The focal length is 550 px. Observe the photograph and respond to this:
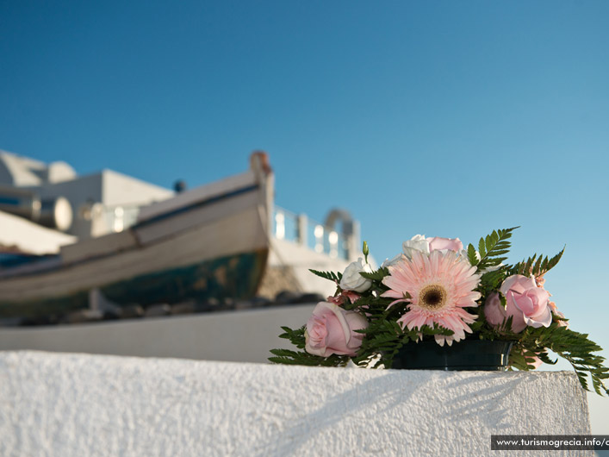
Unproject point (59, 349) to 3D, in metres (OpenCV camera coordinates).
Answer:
(-2.30, 1.14, 5.23)

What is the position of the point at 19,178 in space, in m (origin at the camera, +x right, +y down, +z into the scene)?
(-8.09, -1.41, 15.85)

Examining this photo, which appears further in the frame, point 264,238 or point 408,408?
point 264,238

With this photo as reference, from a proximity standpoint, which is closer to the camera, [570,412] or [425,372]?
[425,372]

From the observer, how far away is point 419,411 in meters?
0.87

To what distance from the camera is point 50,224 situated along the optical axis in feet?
44.7

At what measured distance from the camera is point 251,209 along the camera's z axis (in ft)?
21.2

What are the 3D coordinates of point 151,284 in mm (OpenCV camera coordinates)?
(-1853, 683, 6716)

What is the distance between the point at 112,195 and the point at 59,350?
1011cm

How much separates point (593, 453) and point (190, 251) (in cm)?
577

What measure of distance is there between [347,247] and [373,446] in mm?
13106

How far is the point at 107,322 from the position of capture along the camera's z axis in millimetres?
5140

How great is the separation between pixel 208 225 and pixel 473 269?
572 cm

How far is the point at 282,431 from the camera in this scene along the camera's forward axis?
68 cm

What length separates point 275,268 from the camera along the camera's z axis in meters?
10.3

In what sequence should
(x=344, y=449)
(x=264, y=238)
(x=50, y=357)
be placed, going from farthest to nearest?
(x=264, y=238) → (x=344, y=449) → (x=50, y=357)

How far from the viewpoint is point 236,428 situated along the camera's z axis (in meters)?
0.64

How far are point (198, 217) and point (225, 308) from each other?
2.29 meters

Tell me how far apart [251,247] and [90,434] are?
19.9ft

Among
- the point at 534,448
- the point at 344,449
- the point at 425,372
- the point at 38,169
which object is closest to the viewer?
the point at 344,449

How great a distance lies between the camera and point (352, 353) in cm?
113

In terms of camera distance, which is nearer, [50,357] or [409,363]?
[50,357]

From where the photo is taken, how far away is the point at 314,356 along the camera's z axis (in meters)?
1.14
